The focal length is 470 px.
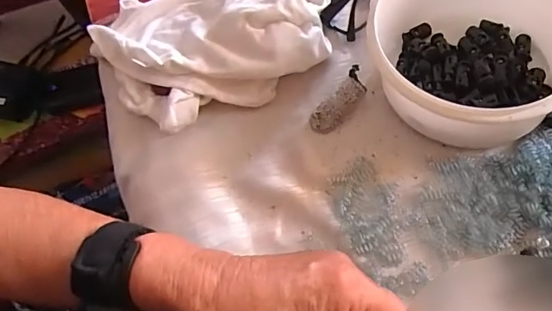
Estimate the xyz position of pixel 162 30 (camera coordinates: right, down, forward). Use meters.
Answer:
(-0.108, -0.123, 0.464)

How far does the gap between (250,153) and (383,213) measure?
0.124 m

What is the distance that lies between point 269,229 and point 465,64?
205mm

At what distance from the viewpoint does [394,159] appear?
373mm

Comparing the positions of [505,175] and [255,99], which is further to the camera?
[255,99]

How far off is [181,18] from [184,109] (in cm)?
11.4

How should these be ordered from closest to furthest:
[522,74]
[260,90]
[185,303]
1. [185,303]
2. [522,74]
3. [260,90]

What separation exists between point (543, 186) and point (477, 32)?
148 millimetres

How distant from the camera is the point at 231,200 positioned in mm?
385

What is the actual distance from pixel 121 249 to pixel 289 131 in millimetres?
165

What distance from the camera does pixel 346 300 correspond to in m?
0.268

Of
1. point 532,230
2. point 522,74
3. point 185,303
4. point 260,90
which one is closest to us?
point 185,303

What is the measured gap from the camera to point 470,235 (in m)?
0.325

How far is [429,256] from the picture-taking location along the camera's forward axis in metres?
0.333

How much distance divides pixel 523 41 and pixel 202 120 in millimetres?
291

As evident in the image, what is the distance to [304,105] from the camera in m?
0.408

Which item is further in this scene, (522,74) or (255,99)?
(255,99)

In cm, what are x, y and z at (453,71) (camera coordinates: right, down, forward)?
(14.7, -6.9, 36.6)

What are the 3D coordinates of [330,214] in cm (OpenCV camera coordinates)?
(4.3, 4.4, 35.9)

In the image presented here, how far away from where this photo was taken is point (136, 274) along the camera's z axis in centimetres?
28.9

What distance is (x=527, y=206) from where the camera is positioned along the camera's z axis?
322mm

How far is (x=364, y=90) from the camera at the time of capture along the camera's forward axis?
15.45 inches

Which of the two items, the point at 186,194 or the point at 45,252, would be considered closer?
the point at 45,252
